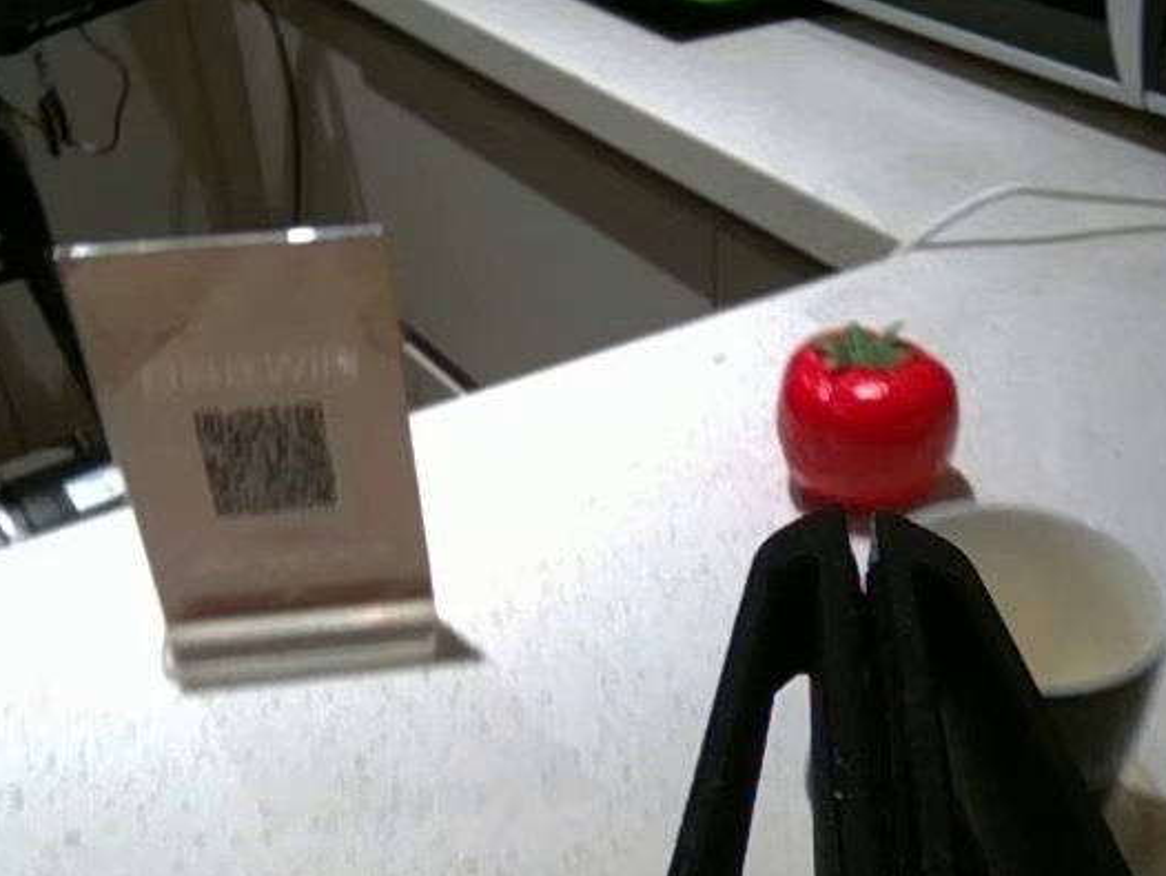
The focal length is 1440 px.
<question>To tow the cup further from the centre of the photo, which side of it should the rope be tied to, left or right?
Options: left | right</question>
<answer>right</answer>
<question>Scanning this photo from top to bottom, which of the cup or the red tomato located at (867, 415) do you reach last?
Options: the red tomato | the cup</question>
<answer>the cup</answer>
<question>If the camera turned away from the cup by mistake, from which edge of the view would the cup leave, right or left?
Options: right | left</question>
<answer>right</answer>
